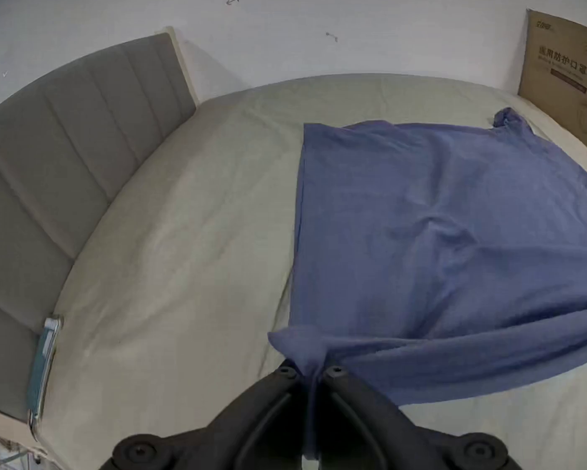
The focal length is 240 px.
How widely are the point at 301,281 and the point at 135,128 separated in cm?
62.9

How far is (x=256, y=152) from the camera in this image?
1.327 feet

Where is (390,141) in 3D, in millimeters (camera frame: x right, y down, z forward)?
(156, -158, 354)

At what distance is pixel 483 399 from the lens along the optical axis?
108 mm

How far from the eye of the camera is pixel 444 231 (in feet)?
0.69

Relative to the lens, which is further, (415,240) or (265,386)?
(415,240)

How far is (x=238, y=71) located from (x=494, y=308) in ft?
3.46

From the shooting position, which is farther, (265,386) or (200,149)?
(200,149)

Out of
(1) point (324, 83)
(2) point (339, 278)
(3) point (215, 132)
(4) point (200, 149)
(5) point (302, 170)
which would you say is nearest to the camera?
(2) point (339, 278)

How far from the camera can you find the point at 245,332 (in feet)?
0.62

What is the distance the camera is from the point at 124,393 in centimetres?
16.1

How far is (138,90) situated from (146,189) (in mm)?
365

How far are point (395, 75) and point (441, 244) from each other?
33.67 inches

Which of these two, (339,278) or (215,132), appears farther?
(215,132)

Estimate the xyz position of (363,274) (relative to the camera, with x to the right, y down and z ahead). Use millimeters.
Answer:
(63, 34, 204)

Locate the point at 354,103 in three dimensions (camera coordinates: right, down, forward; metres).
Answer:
(0.144, -0.325, 0.516)

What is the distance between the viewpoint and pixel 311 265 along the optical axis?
0.730ft

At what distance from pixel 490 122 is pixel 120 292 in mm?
794

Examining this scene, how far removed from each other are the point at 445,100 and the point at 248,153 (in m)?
0.56

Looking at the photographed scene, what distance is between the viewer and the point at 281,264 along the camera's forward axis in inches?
9.11

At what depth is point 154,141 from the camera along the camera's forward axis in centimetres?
59.9

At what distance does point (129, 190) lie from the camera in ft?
1.48

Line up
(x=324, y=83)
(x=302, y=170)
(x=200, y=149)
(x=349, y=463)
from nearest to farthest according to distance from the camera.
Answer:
(x=349, y=463), (x=302, y=170), (x=200, y=149), (x=324, y=83)
